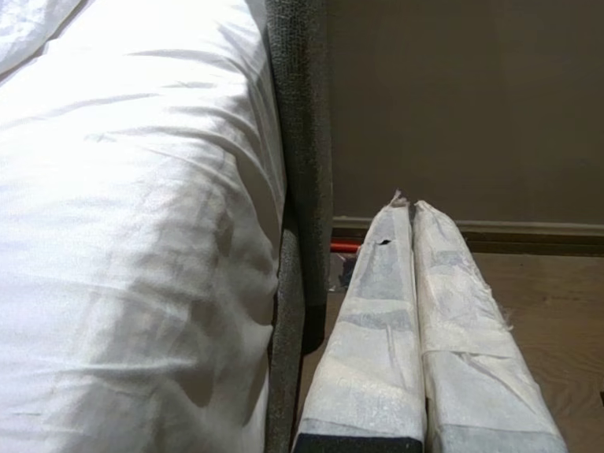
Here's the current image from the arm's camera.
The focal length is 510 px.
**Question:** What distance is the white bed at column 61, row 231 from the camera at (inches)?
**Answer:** Somewhere near 11.3 inches.

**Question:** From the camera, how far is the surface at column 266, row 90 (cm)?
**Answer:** About 52.7 centimeters from the camera.

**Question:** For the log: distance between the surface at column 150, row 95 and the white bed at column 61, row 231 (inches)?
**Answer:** That's roughly 6.0 inches.

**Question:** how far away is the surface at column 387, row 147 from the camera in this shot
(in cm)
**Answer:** 90.7 centimeters.

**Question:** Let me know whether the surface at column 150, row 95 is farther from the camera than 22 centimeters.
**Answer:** yep

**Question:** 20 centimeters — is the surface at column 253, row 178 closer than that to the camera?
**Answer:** nope

